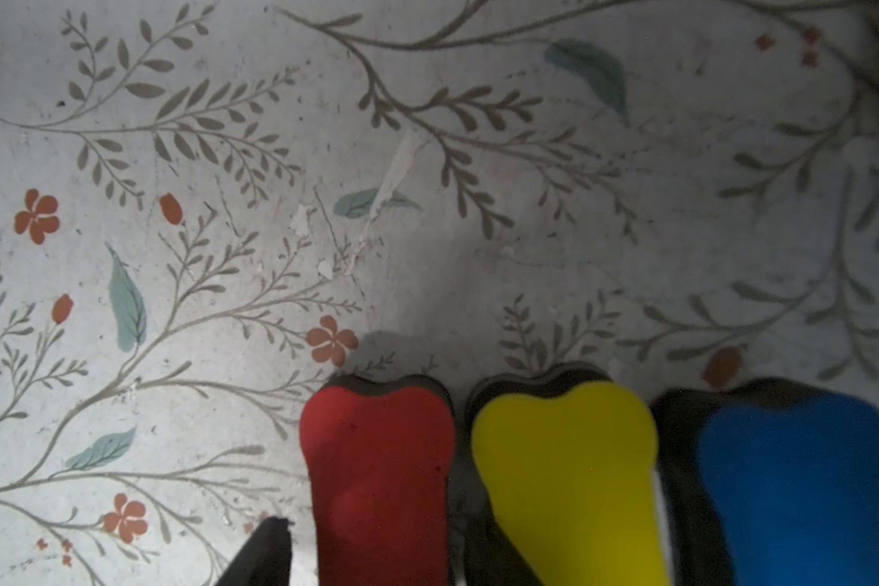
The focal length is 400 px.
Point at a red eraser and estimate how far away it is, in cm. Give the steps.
Pixel: (377, 433)
Edge pixels: (316, 525), (447, 524)
Size in the image = √((447 - 316)² + (525 - 524)²) = 131 px
Real size ≈ 3.2 cm
Depth = focal length × real size / size in the image = 400 × 3.2 / 131 = 9.8 cm
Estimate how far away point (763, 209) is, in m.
0.100
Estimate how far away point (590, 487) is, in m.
0.090
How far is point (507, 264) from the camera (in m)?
0.110
